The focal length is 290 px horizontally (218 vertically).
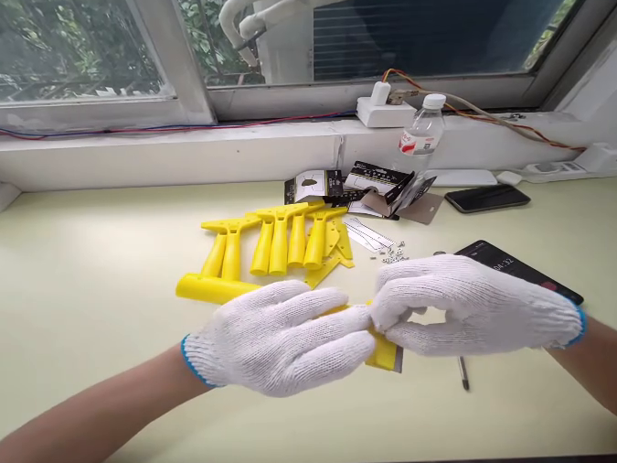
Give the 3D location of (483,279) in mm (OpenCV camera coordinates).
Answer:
(111, 41, 190)

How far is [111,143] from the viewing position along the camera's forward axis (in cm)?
53.8

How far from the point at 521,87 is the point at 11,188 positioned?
112.9 centimetres

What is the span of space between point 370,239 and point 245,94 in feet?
1.48

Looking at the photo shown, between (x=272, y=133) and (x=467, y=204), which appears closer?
(x=272, y=133)

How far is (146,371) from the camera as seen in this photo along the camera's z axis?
24.3 centimetres

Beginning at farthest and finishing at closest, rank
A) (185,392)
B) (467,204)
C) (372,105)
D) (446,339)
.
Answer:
1. (467,204)
2. (372,105)
3. (185,392)
4. (446,339)

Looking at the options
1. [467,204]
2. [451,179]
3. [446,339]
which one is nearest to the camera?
[446,339]

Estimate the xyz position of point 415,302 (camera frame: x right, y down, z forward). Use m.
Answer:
(0.070, 0.062, 0.193)

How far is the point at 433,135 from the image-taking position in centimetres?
51.6

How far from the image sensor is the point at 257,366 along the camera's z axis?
175 mm

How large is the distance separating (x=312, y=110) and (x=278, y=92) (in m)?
0.08

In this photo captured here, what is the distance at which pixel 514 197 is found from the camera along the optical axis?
754mm

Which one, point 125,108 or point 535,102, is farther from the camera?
point 535,102

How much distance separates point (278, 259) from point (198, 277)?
0.735 feet

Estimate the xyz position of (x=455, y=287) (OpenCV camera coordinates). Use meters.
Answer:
(0.092, 0.047, 0.186)

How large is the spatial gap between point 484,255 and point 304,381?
42.9 cm

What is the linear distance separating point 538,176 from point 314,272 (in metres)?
0.57

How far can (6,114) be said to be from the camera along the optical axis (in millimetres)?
538

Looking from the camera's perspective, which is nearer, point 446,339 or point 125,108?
point 446,339

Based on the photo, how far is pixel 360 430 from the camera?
312 millimetres

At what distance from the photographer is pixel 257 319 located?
0.641 ft

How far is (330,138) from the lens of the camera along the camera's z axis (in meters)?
0.56
